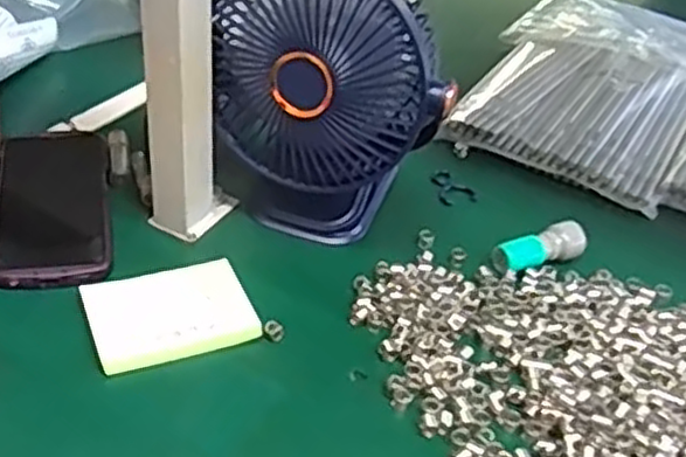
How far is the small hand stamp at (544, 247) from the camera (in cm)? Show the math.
Opposite edges: (491, 262), (586, 235)
Actual size ≈ 6.6 cm
Size in the image = sqrt((586 - 491)^2 + (262 - 235)^2) = 99 px
Focal length ≈ 820 px
Distance from the camera = focal length * actual size / size in the image = 820 * 6.6 / 99 = 54.7 cm
